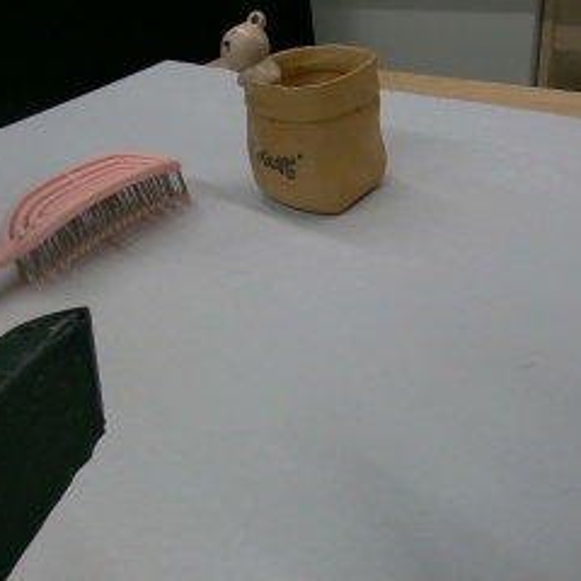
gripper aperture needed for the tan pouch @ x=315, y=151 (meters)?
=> about 0.075 meters
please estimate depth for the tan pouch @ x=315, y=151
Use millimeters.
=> about 285 millimeters
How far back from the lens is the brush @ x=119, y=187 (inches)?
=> about 12.1 inches
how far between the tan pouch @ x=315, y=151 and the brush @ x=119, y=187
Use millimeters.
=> about 118 millimeters
